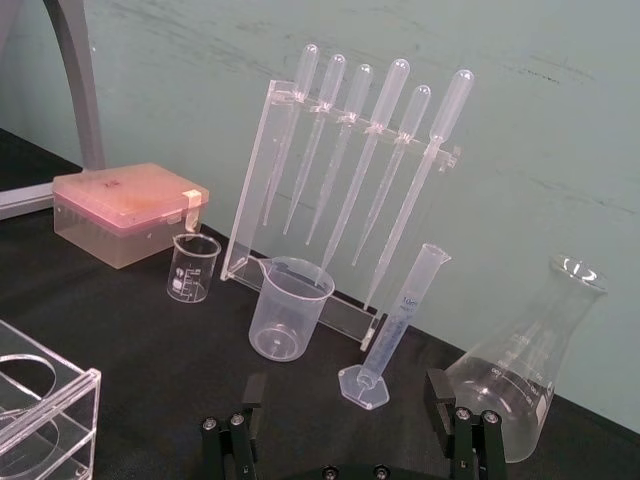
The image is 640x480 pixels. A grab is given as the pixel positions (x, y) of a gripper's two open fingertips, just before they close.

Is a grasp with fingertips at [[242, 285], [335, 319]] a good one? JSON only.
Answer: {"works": true}

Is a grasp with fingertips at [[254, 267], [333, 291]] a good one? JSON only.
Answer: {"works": false, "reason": "slips"}

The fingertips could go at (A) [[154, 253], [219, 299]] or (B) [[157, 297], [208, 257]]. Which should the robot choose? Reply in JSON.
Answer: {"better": "A", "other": "blocked"}

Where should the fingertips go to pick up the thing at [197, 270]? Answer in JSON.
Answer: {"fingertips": [[171, 249], [212, 300]]}

